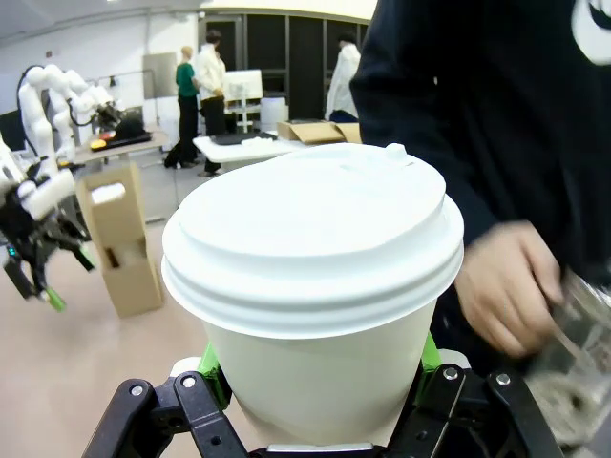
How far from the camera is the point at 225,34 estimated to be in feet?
18.116

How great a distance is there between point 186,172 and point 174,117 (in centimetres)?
194.5

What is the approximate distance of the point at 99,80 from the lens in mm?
4827

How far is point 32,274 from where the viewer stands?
36.7cm

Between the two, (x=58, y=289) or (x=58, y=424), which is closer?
(x=58, y=424)

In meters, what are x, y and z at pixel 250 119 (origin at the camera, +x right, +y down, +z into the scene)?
(-0.826, -1.785, 5.056)

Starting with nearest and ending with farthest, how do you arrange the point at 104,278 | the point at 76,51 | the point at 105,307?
1. the point at 104,278
2. the point at 105,307
3. the point at 76,51

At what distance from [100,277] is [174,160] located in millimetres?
4326

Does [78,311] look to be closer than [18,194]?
No

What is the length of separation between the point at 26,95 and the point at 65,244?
1.724m

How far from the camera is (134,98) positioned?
524.5cm

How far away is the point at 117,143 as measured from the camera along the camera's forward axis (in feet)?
5.781

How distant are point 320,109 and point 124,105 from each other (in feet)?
12.783

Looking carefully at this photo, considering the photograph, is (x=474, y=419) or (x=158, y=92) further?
(x=158, y=92)

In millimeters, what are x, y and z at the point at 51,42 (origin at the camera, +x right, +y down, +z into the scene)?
(-4296, -3297, 4062)

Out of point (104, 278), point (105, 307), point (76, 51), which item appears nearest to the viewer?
point (104, 278)

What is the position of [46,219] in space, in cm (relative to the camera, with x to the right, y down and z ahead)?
(-36.1, -2.4, 39.2)

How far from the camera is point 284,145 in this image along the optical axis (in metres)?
1.694

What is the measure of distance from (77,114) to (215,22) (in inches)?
187.79

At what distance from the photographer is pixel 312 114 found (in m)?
6.938

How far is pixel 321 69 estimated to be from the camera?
6628 millimetres

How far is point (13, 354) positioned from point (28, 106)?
1726 mm

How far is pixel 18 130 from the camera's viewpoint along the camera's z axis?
2.019m
